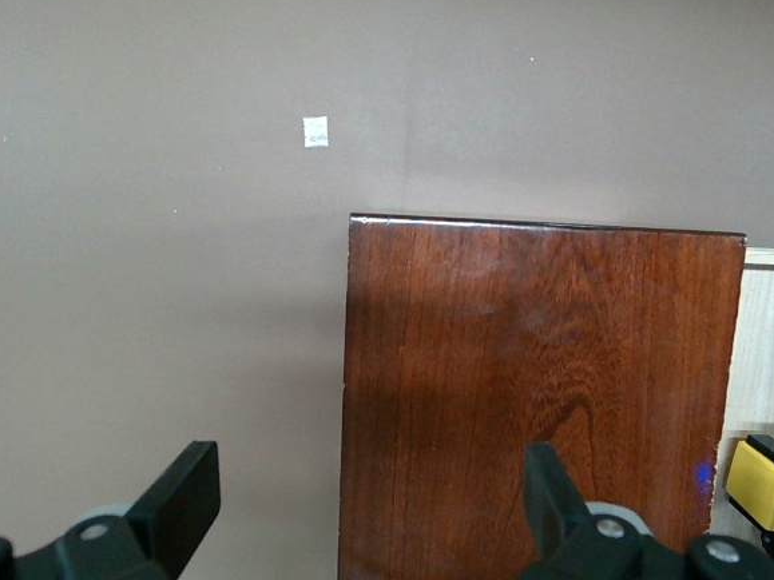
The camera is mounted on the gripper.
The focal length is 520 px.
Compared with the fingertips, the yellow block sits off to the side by 29.2 centimetres right.
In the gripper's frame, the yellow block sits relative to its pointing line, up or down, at 13.4 centimetres down.
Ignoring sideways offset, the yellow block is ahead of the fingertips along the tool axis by 23.1 centimetres.
